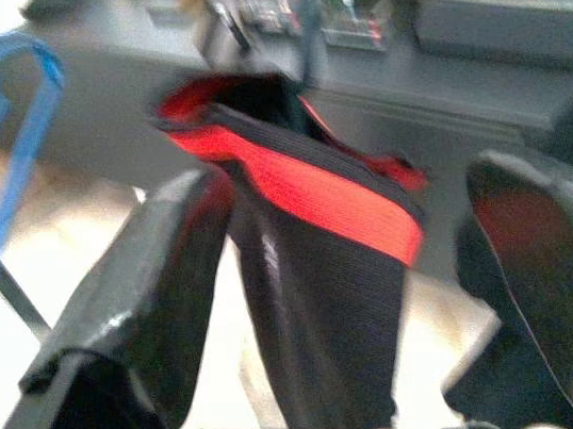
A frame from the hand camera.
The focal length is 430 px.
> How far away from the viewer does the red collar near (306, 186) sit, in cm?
11.0 centimetres.
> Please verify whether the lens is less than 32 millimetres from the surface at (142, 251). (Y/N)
N
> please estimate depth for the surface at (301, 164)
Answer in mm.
108 millimetres or so.
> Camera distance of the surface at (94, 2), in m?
Roughly 0.832 metres from the viewpoint.
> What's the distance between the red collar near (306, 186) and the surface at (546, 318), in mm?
Estimated: 59 millimetres.
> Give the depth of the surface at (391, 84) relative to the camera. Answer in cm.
Maybe 53.8 centimetres.
